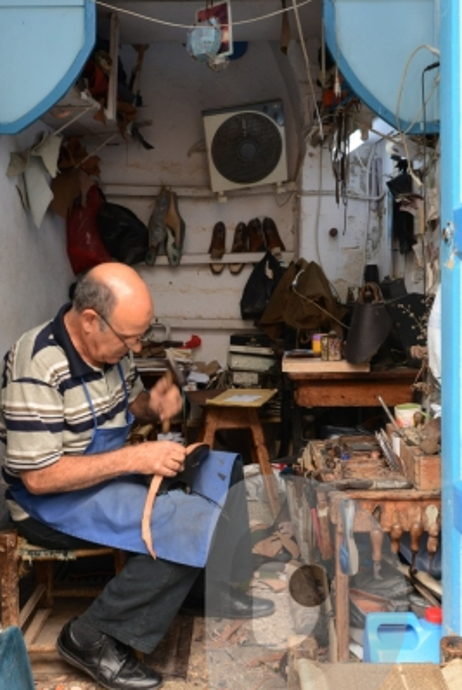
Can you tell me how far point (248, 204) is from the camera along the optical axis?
6848 millimetres

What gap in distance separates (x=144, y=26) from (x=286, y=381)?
2.76m

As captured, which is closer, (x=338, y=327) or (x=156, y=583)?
(x=156, y=583)

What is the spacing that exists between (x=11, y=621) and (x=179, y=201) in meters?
4.40

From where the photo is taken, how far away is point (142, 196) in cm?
684

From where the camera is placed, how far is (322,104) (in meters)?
5.11

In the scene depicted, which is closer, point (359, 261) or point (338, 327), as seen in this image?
point (338, 327)

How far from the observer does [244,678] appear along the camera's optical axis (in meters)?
3.10

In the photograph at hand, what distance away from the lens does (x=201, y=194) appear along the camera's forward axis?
6824 millimetres

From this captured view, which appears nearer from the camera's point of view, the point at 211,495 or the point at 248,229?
the point at 211,495

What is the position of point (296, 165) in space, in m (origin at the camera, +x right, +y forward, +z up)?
(0.56, 6.63, 1.54)

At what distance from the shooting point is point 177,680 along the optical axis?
3107mm

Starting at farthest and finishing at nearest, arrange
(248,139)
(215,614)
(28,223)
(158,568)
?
(248,139), (28,223), (215,614), (158,568)

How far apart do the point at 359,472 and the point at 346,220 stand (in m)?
3.66

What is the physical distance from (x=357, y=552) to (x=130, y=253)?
3975 millimetres

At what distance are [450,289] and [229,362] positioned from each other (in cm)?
423

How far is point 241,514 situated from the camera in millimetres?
3585

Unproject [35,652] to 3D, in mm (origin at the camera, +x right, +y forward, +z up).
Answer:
(-800, 3205, -1258)

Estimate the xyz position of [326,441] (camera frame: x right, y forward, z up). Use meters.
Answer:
(0.48, 3.93, -0.48)

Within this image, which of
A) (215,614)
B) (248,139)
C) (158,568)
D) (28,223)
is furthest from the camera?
(248,139)

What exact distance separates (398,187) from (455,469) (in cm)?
352

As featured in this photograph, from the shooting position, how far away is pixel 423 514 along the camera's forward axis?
3.01 metres

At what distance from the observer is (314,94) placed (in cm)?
553
